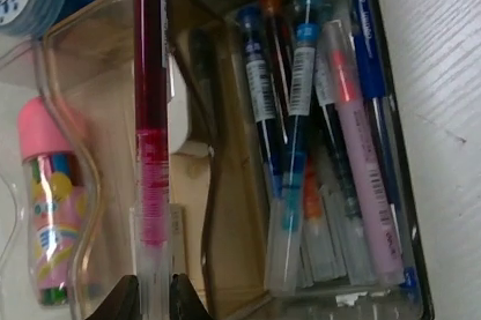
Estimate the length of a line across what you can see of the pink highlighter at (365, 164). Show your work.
Actual size ≈ 12.1 cm
Endpoints: (332, 21), (393, 284)
Size in the image = √((393 − 332)² + (284 − 21)²) = 270 px
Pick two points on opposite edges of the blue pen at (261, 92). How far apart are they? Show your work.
Actual size ≈ 9.5 cm
Endpoints: (246, 7), (280, 195)
Size in the image = √((280 − 246)² + (195 − 7)²) = 191 px
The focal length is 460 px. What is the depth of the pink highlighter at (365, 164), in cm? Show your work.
Distance = focal length × actual size / size in the image = 460 × 12.1 / 270 = 20.6 cm
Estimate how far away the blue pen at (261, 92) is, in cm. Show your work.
Distance = focal length × actual size / size in the image = 460 × 9.5 / 191 = 22.9 cm
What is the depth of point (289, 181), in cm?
21.2
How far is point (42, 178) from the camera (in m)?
0.28
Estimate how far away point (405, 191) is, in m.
0.20
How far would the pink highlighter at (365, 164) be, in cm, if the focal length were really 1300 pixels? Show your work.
Distance = focal length × actual size / size in the image = 1300 × 12.1 / 270 = 58.3 cm
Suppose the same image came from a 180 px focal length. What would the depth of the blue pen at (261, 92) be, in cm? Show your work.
Distance = focal length × actual size / size in the image = 180 × 9.5 / 191 = 9.0 cm
